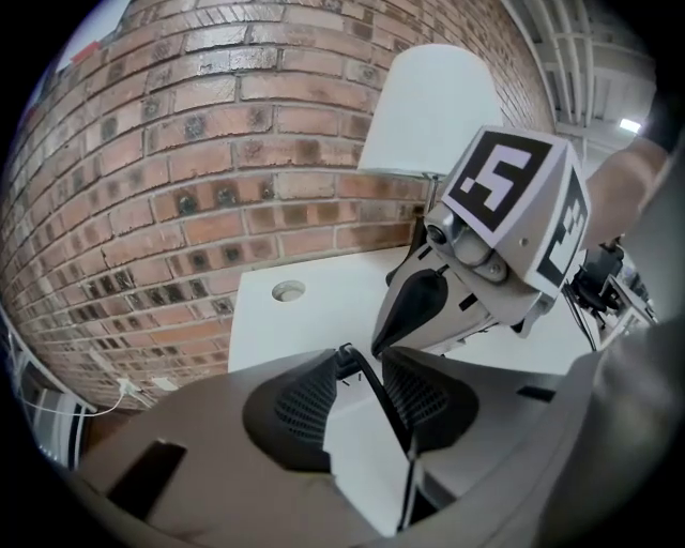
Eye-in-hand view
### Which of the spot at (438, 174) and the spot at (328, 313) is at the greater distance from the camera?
spot at (328, 313)

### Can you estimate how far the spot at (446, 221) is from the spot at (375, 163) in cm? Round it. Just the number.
11

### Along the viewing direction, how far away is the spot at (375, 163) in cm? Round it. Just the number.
15

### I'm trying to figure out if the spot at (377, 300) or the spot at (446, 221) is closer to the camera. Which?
spot at (446, 221)

